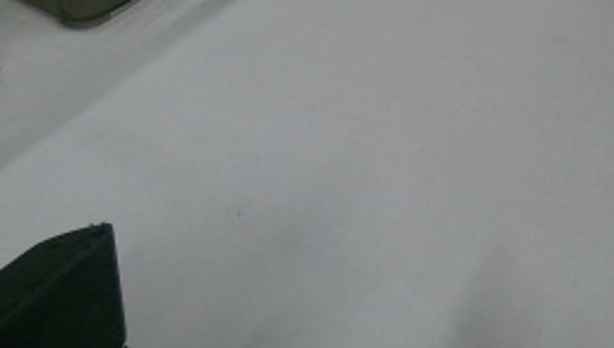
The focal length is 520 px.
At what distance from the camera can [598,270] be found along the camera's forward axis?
151 millimetres

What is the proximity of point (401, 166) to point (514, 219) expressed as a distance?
0.129ft

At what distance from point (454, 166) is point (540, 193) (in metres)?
0.030

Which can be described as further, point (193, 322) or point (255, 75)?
point (255, 75)

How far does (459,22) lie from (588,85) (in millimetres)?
60

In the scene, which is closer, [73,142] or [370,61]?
[73,142]

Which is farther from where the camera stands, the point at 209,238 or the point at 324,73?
the point at 324,73

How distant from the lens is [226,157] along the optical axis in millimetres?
169

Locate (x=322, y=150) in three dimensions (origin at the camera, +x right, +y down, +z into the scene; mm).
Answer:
(5, -8, 174)

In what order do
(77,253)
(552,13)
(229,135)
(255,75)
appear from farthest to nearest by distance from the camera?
(552,13) > (255,75) > (229,135) > (77,253)

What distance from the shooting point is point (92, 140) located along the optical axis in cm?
16.9

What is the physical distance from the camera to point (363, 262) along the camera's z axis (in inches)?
5.78

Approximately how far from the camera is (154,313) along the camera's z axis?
0.132 m

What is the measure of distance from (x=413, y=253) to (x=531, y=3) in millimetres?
161

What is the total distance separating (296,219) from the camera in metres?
0.155

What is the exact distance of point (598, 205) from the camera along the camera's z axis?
0.168 metres

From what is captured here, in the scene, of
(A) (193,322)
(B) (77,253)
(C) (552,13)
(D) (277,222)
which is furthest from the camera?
(C) (552,13)

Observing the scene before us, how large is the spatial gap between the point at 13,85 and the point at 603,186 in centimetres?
20.4

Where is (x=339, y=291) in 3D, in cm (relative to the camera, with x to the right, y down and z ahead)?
(0.9, 3.2, 14.0)

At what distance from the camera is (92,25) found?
0.672 feet

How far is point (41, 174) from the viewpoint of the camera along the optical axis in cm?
15.9

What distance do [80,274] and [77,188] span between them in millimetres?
95

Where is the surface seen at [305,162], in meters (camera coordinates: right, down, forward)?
(0.000, -0.004, 0.170)
